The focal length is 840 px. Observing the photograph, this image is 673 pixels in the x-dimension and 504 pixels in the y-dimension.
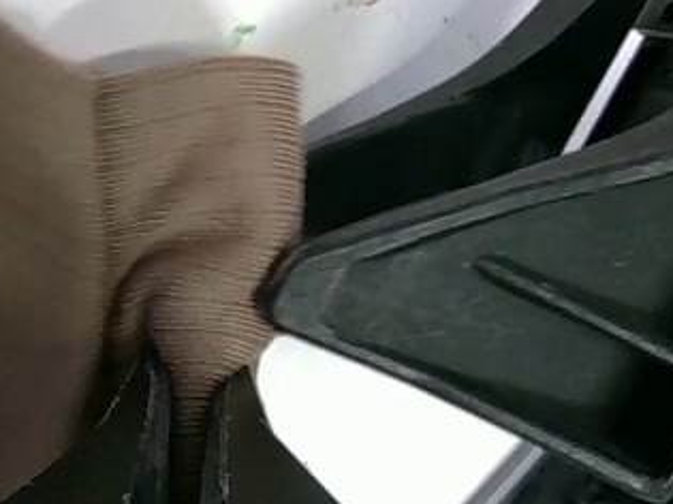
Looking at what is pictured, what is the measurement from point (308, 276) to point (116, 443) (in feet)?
0.15

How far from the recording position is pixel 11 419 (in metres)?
0.14

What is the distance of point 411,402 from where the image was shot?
28.6cm

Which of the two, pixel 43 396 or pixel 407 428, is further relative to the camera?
pixel 407 428

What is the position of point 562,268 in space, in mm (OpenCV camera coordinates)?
(38, 3, 148)

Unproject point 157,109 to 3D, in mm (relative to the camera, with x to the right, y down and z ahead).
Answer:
(-31, -24, 140)

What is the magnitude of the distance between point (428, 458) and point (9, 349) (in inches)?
8.08

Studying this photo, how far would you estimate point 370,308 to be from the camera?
13.8 cm

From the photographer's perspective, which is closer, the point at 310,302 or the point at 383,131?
the point at 310,302

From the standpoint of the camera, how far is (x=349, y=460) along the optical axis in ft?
0.86

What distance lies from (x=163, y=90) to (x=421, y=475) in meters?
0.21

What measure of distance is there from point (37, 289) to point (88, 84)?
3.6cm

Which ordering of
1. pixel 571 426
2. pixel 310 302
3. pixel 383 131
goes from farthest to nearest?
pixel 383 131 > pixel 571 426 > pixel 310 302

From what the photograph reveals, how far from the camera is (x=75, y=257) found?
144 millimetres

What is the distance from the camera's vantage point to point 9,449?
0.467 feet

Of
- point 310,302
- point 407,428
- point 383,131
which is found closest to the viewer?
point 310,302

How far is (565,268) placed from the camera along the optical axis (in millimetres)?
148

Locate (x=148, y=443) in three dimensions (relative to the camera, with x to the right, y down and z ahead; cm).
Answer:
(-2.3, 2.3, 9.9)

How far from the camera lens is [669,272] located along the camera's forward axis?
0.16 m

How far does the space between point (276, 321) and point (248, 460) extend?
42 mm

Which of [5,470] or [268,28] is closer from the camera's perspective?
[5,470]

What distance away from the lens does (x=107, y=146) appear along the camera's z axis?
0.14 meters
